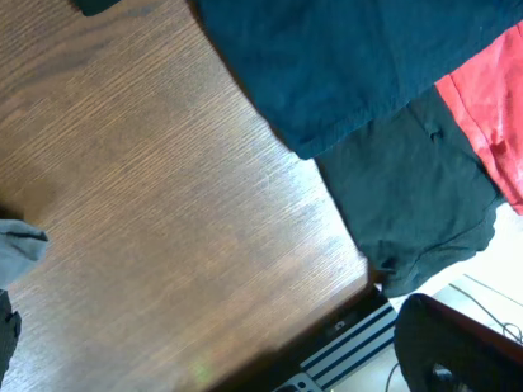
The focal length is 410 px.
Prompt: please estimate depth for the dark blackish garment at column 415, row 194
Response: About 34.0 cm

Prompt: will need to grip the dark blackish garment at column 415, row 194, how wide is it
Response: About 11.9 cm

